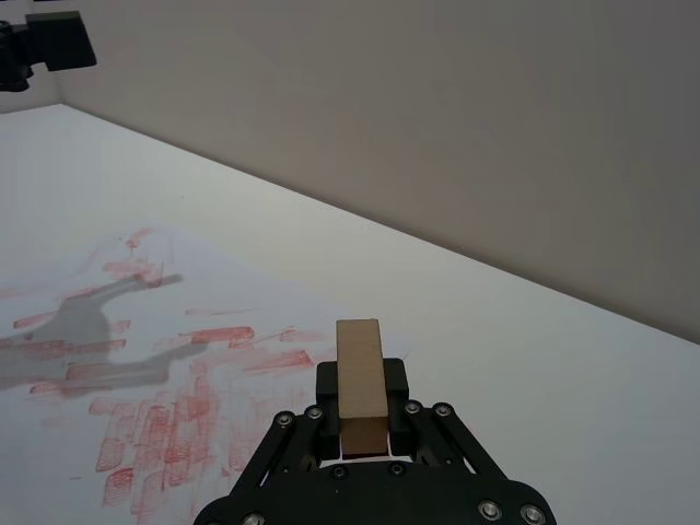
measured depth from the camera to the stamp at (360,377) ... 0.152 m
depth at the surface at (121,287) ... 0.342 m
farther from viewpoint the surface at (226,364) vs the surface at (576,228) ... the surface at (576,228)
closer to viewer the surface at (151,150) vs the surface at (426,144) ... the surface at (426,144)
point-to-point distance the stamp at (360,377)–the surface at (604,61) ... 0.294 m
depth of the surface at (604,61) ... 0.301 m
